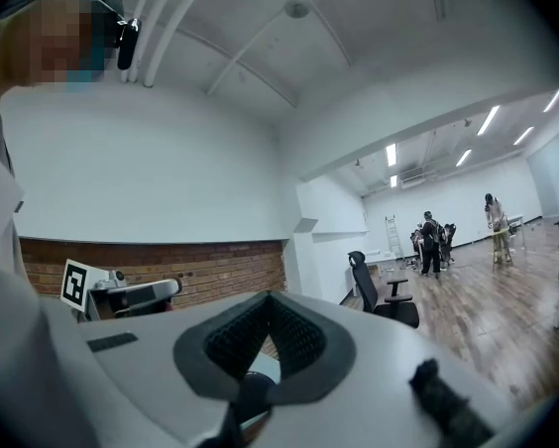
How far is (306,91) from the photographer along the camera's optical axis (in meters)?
1.745

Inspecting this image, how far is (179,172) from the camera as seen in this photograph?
98.8 cm

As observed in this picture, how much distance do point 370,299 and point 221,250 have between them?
1.547m

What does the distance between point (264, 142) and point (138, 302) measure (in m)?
2.151

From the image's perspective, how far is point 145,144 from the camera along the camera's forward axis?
79.5 centimetres

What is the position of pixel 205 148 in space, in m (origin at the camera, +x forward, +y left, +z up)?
(1.202, 0.678, 0.707)

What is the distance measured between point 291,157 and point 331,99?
3.048 ft

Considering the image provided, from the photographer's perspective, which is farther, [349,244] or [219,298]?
[349,244]

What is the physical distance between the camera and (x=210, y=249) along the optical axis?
1.195m

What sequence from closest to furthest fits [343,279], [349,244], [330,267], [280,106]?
[280,106] → [330,267] → [343,279] → [349,244]

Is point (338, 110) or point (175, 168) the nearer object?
point (175, 168)

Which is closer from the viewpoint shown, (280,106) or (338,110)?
(338,110)

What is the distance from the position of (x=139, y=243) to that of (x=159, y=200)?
1.041 ft

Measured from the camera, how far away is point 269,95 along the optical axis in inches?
64.40

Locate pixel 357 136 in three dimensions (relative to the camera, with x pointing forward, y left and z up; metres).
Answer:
(1.391, -0.851, 0.931)

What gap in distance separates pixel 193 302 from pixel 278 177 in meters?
1.682

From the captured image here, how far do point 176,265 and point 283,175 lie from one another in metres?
1.593

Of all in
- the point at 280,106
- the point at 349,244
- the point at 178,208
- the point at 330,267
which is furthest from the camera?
the point at 349,244

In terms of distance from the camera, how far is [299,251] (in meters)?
1.798

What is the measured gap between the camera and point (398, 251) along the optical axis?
561.0cm

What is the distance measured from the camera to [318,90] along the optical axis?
5.341 ft

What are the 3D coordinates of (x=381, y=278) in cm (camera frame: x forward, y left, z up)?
(407.6, -313.6, -166.3)

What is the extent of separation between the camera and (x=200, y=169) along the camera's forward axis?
1.131 metres
